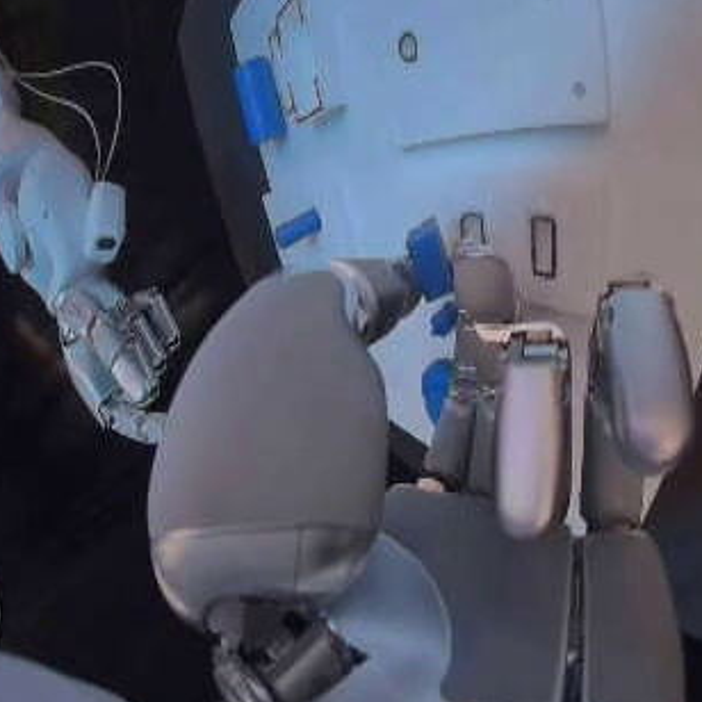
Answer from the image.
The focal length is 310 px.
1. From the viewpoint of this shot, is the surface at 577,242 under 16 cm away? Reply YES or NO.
YES
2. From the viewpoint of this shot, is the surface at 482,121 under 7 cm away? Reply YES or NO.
NO
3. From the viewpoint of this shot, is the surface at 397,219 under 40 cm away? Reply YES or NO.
YES
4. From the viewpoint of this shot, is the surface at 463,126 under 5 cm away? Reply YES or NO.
NO
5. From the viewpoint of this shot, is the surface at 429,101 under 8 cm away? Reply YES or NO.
NO
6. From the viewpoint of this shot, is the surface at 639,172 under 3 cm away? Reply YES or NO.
NO
